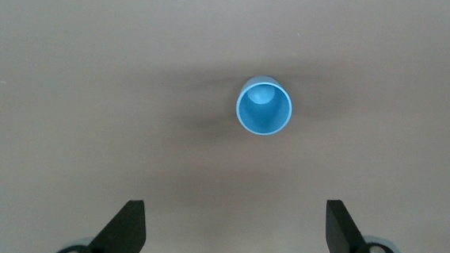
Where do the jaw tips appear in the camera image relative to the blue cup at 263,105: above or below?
below
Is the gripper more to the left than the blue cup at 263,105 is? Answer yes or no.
yes
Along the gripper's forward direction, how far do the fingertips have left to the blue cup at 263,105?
approximately 37.2 cm
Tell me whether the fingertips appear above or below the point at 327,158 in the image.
below
